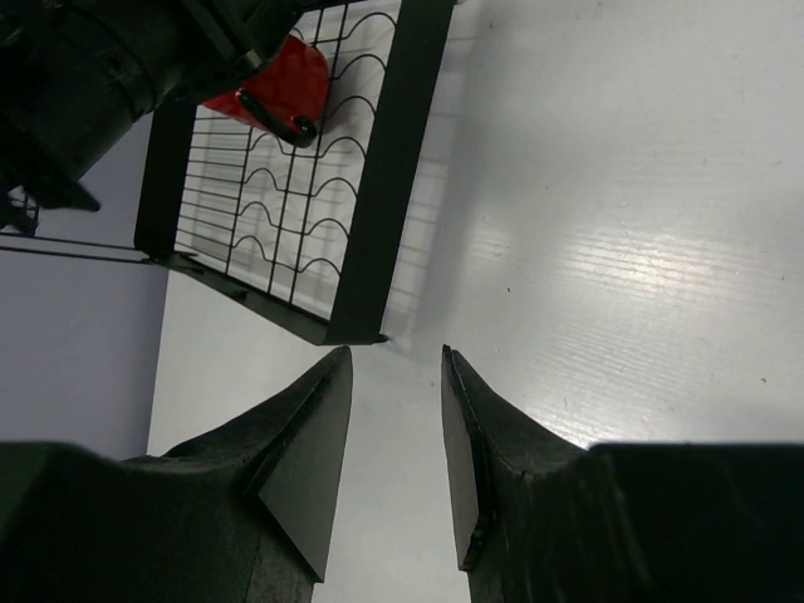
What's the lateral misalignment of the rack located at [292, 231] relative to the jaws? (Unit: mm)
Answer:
111 to the left
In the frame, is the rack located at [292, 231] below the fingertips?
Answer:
no
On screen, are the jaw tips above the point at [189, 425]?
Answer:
yes
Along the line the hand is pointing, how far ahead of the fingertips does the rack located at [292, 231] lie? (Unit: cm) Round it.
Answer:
27
